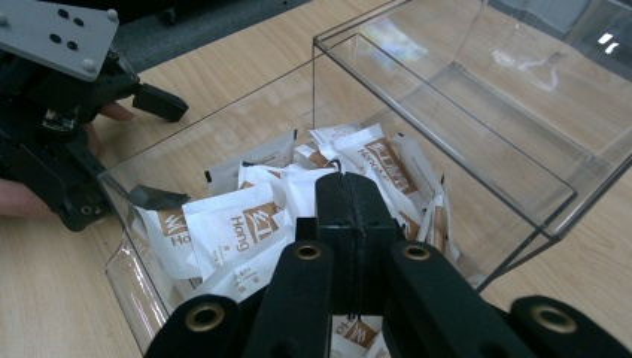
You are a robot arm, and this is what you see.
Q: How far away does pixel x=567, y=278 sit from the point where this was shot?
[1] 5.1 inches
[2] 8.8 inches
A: [2] 8.8 inches
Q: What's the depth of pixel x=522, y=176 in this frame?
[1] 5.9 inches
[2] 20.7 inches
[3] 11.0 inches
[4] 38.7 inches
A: [1] 5.9 inches
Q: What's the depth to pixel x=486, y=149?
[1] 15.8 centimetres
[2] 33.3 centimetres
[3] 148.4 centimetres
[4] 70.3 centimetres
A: [1] 15.8 centimetres
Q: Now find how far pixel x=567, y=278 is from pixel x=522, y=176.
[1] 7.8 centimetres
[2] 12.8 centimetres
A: [2] 12.8 centimetres
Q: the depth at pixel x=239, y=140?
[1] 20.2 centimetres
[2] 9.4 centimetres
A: [1] 20.2 centimetres
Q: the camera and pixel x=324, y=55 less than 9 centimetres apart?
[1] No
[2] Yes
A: [1] No
